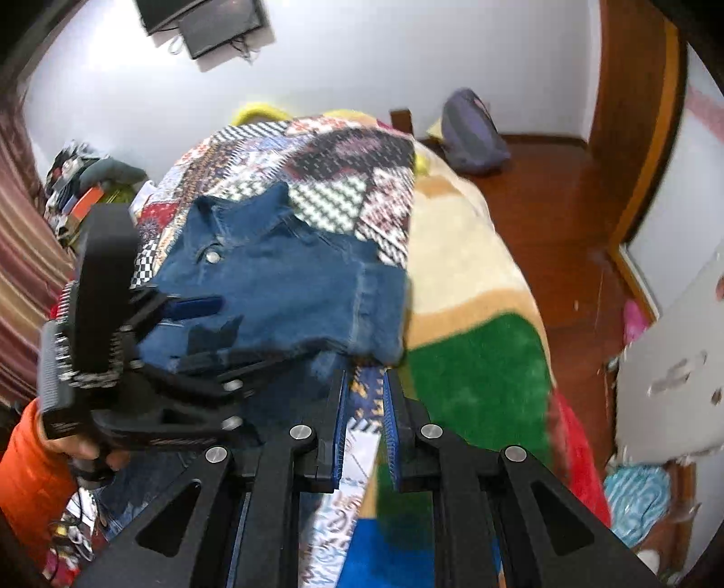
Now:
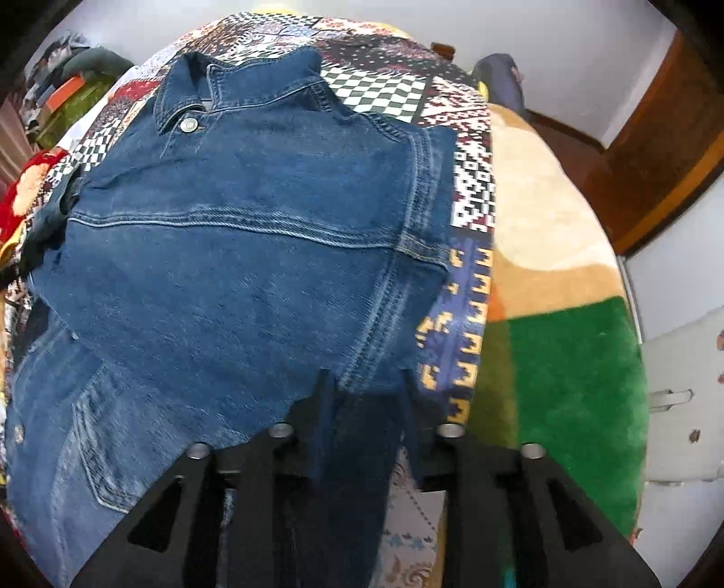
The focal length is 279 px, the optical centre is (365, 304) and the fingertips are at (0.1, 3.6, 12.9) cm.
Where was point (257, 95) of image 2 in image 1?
[251, 230]
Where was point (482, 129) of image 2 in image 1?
[403, 213]
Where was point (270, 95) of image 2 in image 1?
[259, 230]
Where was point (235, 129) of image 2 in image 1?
[243, 258]
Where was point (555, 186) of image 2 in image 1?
[462, 238]
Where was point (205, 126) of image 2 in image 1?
[224, 257]
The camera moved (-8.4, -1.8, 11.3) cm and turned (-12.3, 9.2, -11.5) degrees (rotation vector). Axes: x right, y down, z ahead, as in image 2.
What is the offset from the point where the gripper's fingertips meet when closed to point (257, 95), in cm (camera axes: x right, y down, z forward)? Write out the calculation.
Match in image 1: (251, 230)
Lens distortion: too large to triangulate
Depth ≈ 19.1 cm
Right of the camera ≈ -10.0 cm
Down from the camera ≈ -19.5 cm
Offset = (right, down, depth) - fingertips = (-10.0, -19.5, 19.1) - (0.1, 3.6, 12.9) = (-10.1, -23.1, 6.2) cm
If I closed now, would that point be between the fingertips? no
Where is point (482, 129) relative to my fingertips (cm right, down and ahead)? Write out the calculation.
Match in image 1: (403, 213)
Lens distortion: too large to triangulate
Depth ≈ 20.7 cm
Right of the camera ≈ 11.0 cm
Down from the camera ≈ -16.5 cm
Offset = (right, down, depth) - fingertips = (11.0, -16.5, 20.7) - (0.1, 3.6, 12.9) = (10.9, -20.1, 7.8) cm
If I closed now, would that point be between the fingertips? no
